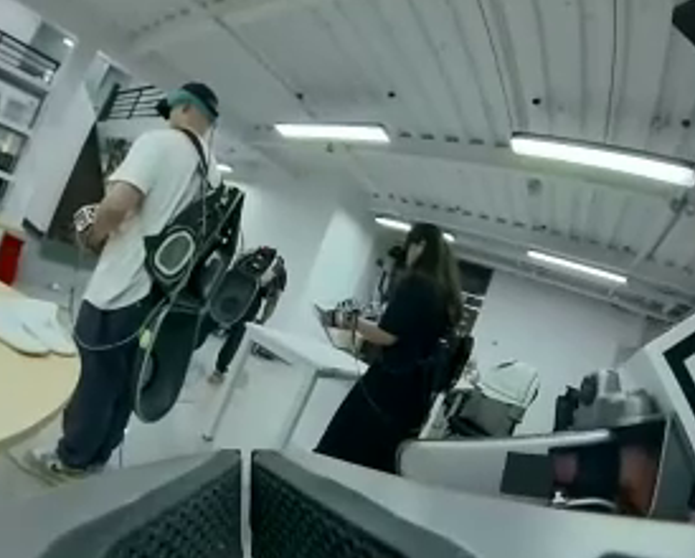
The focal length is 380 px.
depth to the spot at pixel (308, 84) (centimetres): 359
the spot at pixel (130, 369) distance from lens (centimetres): 120
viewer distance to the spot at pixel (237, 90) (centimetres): 419
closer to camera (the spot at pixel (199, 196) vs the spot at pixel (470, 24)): spot at pixel (199, 196)
